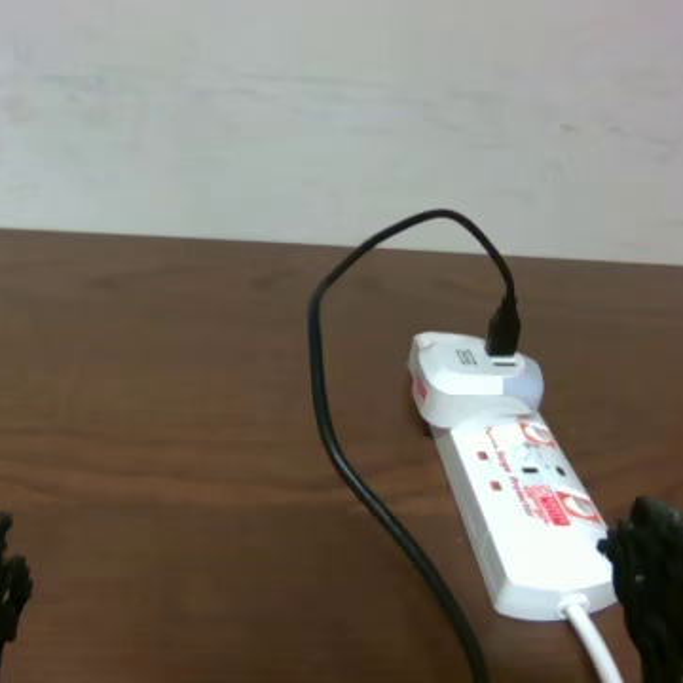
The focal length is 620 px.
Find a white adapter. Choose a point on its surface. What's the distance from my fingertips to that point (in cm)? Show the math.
Where the fingertips would meet: pixel (294, 564), depth: about 9.5 cm
White adapter: pixel (532, 515), depth: about 29.6 cm
Ahead = object depth - fingertip depth = 29.6 - 9.5 = 20.1 cm
Right of the fingertips: about 11.4 cm
Down from the fingertips: about 5.0 cm
Total distance = sqrt(ahead^2 + right^2 + down^2) = sqrt(20.1^2 + 11.4^2 + 5.0^2) = 23.6 cm
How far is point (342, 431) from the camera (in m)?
0.375
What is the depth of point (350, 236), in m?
0.624
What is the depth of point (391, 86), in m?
0.551
